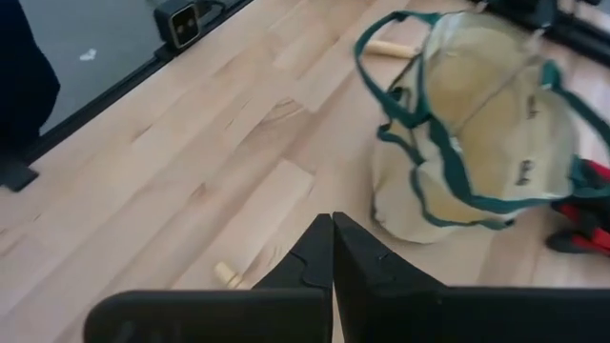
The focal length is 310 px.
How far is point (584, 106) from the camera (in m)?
0.26
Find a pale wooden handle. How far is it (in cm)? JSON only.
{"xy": [377, 47], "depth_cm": 44.8}
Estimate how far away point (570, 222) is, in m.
0.36
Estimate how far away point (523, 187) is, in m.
0.24
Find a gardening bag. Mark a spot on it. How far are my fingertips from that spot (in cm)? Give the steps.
Where the fingertips would meet: at (332, 226), depth ≈ 10.9 cm
Gardening bag: at (477, 161), depth ≈ 31.9 cm
Ahead = object depth − fingertip depth = 31.9 − 10.9 = 21.0 cm
Right of the fingertips ≈ 17.1 cm
Down from the fingertips ≈ -3.1 cm
Distance = √(ahead² + right² + down²) = √(21.0² + 17.1² + (-3.1)²) = 27.3 cm
